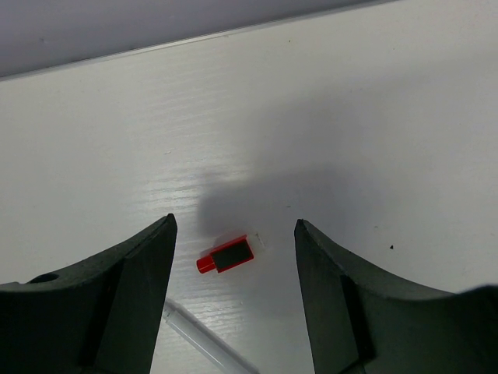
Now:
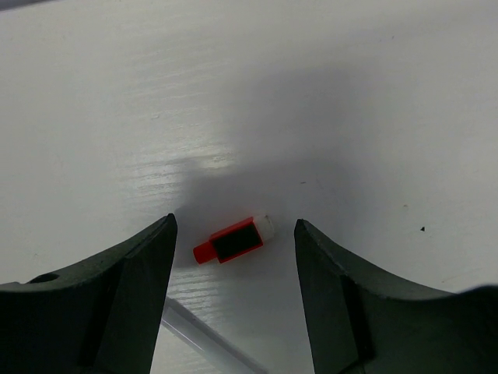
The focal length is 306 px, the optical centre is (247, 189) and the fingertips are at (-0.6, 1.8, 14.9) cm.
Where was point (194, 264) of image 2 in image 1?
[197, 274]
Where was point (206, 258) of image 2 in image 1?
[207, 268]
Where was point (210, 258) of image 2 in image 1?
[210, 268]
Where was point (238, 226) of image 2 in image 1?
[234, 242]
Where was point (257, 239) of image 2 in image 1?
[249, 253]
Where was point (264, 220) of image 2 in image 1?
[255, 237]
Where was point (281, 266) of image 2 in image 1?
[271, 275]
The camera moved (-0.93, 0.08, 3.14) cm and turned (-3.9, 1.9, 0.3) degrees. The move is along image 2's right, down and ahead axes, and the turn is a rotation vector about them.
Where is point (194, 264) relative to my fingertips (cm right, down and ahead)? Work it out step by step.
Same point in image 1: (197, 274)
Lens distortion: small
Corrected for the turn = (197, 274) rotated by (3.9, -1.9, -0.3) degrees = (188, 253)
Disparity in y = 253 − 264 = -11 px
Pixels from centre = 253 − 189 = 64 px
Depth = (focal length × move down − pixels from centre × move ahead) ÷ disparity = (306 × 0.08 − 64 × 3.14) ÷ (-11) = (24.48 − 200.96) ÷ (-11) = -176.48 ÷ (-11) = 16.0 cm
Right of the camera = (x − centre x) × depth ÷ focal length = (194 − 247) × 16.0 ÷ 306 = -2.8 cm
Down from the camera = (y − centre y) × depth ÷ focal length = (264 − 189) × 16.0 ÷ 306 = 3.9 cm
Offset = (right, down, depth) − fingertips = (-2.8, 3.9, 16.0) − (-0.6, 1.8, 14.9) = (-2.2, 2.1, 1.1) cm
If I closed now, would that point be between the fingertips? no
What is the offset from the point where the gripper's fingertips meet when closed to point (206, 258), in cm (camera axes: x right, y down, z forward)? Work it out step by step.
Same point in image 1: (207, 268)
Lens distortion: small
Corrected for the turn = (207, 268) rotated by (3.9, -1.9, -0.3) degrees = (198, 247)
Disparity in y = 247 − 258 = -11 px
Pixels from centre = 247 − 189 = 58 px
Depth = (focal length × move down − pixels from centre × move ahead) ÷ disparity = (306 × 0.08 − 58 × 3.14) ÷ (-11) = (24.48 − 182.12) ÷ (-11) = -157.64 ÷ (-11) = 14.3 cm
Right of the camera = (x − centre x) × depth ÷ focal length = (206 − 247) × 14.3 ÷ 306 = -1.9 cm
Down from the camera = (y − centre y) × depth ÷ focal length = (258 − 189) × 14.3 ÷ 306 = 3.2 cm
Offset = (right, down, depth) − fingertips = (-1.9, 3.2, 14.3) − (-0.6, 1.8, 14.9) = (-1.3, 1.4, -0.6) cm
If I closed now, would that point be between the fingertips? yes
